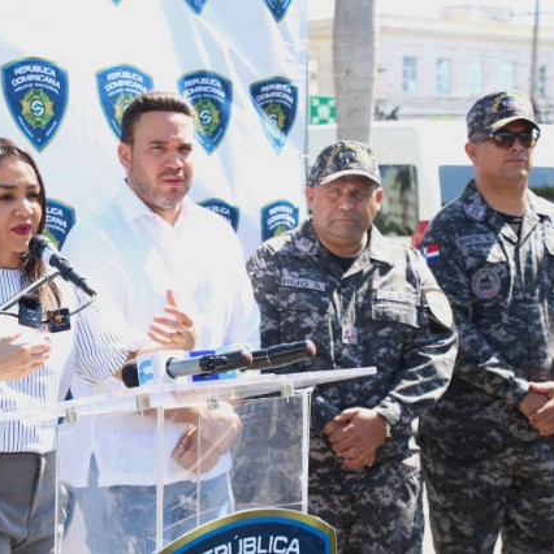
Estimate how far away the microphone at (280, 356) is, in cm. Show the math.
Edge pixels: (245, 368), (315, 354)
Real span parallel to the image plane ≈ 16.2 cm
Span in the image = √((315 - 245)² + (368 - 354)²) = 71 px
Focal length ≈ 1100 px
Distance = focal length × real span / span in the image = 1100 × 16.2 / 71 = 251.0 cm
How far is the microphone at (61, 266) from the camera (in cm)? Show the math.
Edge pixels: (32, 237), (92, 296)
Real span parallel to the image plane ≈ 20.7 cm
Span in the image = √((92 - 32)² + (296 - 237)²) = 84 px
Distance = focal length × real span / span in the image = 1100 × 20.7 / 84 = 271.1 cm
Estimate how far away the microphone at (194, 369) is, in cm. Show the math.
Edge pixels: (119, 376), (252, 355)
Real span parallel to the image plane ≈ 29.2 cm
Span in the image = √((252 - 119)² + (376 - 355)²) = 135 px
Distance = focal length × real span / span in the image = 1100 × 29.2 / 135 = 237.9 cm
